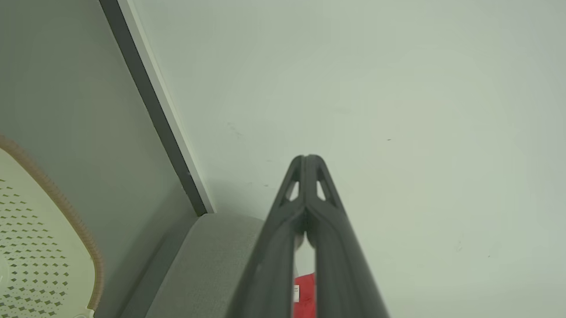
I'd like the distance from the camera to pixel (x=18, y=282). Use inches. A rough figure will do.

The camera sees pixel (x=18, y=282) at a depth of 16 in.

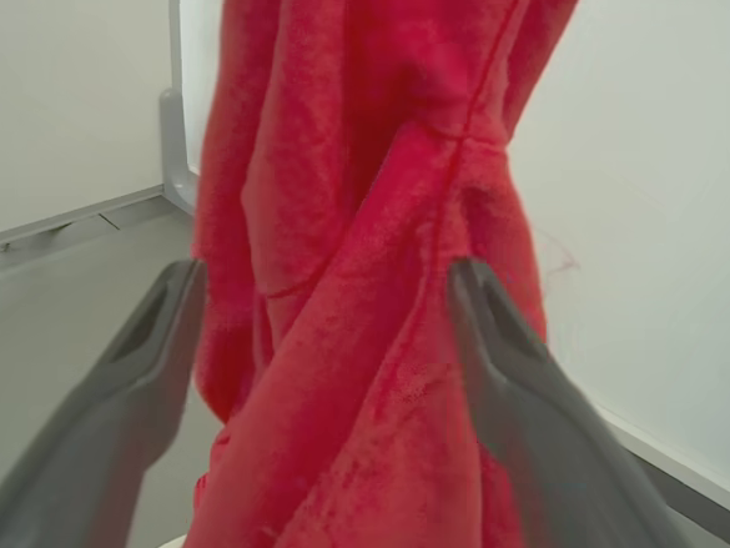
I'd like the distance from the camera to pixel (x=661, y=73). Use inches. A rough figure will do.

The camera sees pixel (x=661, y=73) at a depth of 22 in.

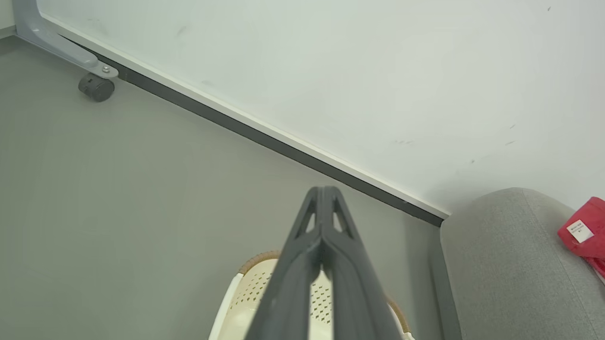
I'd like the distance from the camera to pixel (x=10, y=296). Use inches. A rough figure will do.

The camera sees pixel (x=10, y=296) at a depth of 15 in.

